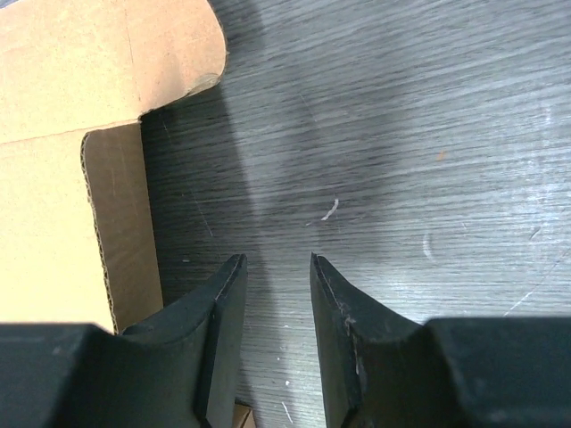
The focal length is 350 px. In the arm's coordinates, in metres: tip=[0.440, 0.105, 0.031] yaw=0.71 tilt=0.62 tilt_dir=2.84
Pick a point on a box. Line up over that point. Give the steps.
Box: at (90, 64)
Where the gripper would land: (288, 245)
Error right in the picture ≈ -0.090 m
Error up in the picture ≈ 0.079 m
Picture right, in the arm's axes = (cos(yaw), sin(yaw)) = (cos(0.71), sin(0.71)) = (0.758, 0.652)
Picture up, in the arm's axes = (-sin(yaw), cos(yaw)) = (-0.652, 0.758)
Move = error right × picture right + error up × picture up = -0.090 × (0.758, 0.652) + 0.079 × (-0.652, 0.758) = (-0.120, 0.001) m
Target = tip + move = (0.440, 0.105) + (-0.120, 0.001) = (0.320, 0.106) m
Length of the move = √((-0.120)² + 0.001²) = 0.120 m
Lined up to begin with (within 0.02 m)? 0.120 ≥ 0.02, so no
